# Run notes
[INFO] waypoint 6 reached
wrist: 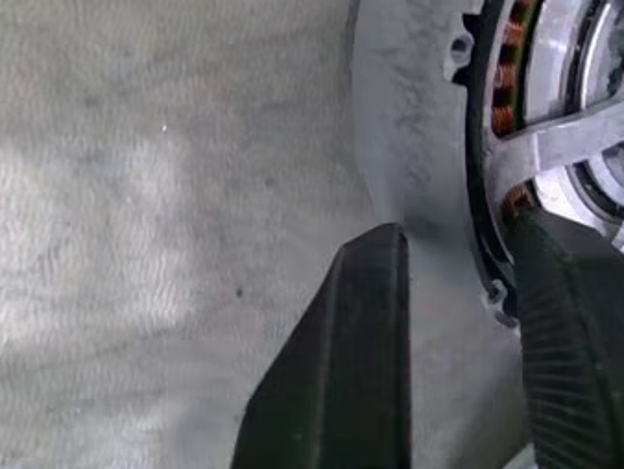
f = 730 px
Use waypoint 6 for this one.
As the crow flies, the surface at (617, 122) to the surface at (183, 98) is 0.062 m.
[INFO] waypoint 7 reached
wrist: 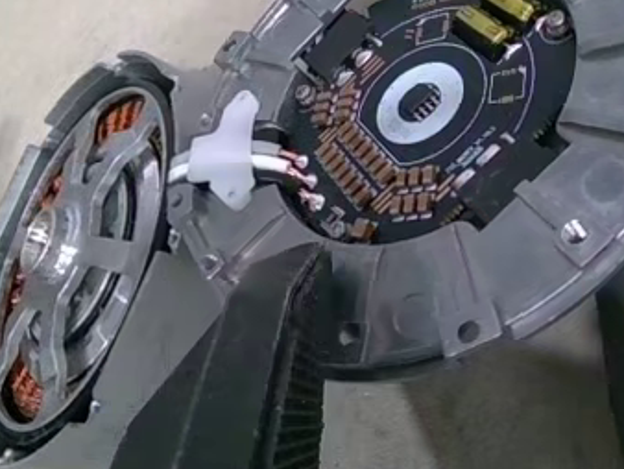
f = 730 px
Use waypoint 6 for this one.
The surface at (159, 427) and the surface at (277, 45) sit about 0.058 m from each other.
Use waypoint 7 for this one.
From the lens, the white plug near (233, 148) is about 0.119 m away.
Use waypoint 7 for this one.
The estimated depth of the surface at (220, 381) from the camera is 0.070 m.
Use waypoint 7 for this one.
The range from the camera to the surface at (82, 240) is 0.164 m.
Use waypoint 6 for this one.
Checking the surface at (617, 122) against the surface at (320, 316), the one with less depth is the surface at (320, 316).
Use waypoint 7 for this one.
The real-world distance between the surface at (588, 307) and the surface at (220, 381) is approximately 0.058 m.
